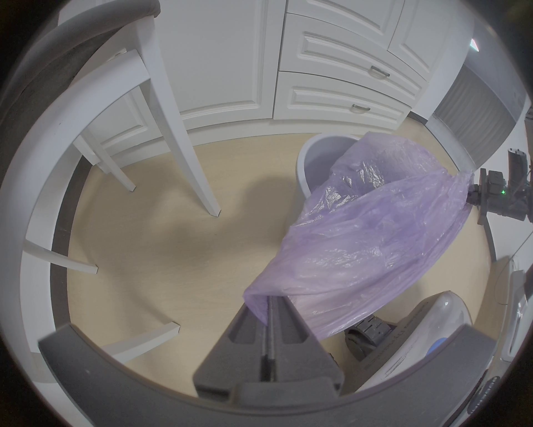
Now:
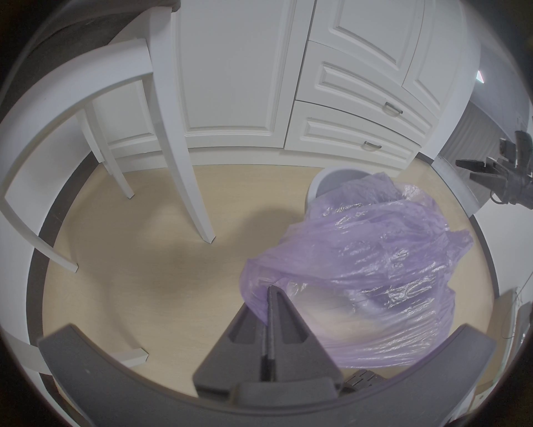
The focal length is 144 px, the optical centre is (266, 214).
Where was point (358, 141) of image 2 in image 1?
[346, 104]
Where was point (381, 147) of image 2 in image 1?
[369, 109]
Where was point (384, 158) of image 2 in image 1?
[374, 120]
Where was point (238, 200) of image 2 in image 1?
[236, 174]
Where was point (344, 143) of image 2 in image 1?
[332, 108]
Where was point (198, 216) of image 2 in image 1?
[204, 193]
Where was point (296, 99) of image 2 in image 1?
[280, 70]
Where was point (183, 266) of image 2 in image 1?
[196, 240]
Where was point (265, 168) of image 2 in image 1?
[257, 140]
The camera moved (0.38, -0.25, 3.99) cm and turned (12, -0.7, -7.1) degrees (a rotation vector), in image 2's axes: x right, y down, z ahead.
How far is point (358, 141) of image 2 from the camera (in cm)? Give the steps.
In image 1: (346, 104)
Lens distortion: too large to triangulate
Depth by eye ≈ 49.2 cm
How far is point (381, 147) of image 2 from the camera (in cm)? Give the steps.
In image 1: (369, 109)
Lens distortion: too large to triangulate
Depth by eye ≈ 50.4 cm
